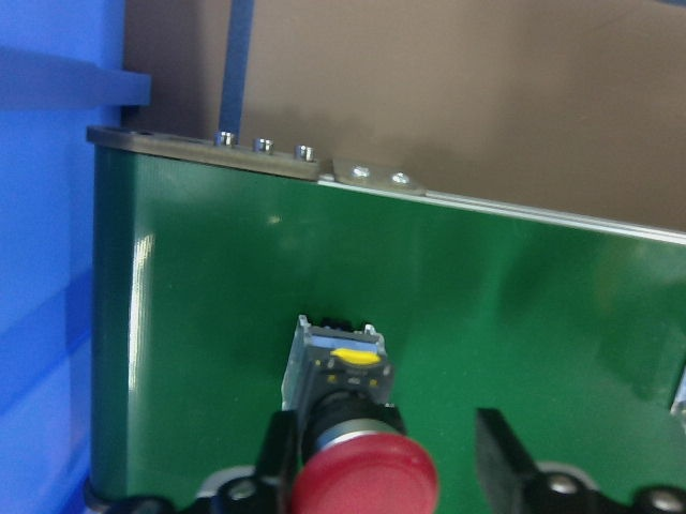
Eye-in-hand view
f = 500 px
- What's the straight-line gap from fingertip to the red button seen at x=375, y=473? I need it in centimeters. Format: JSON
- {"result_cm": 1.9}
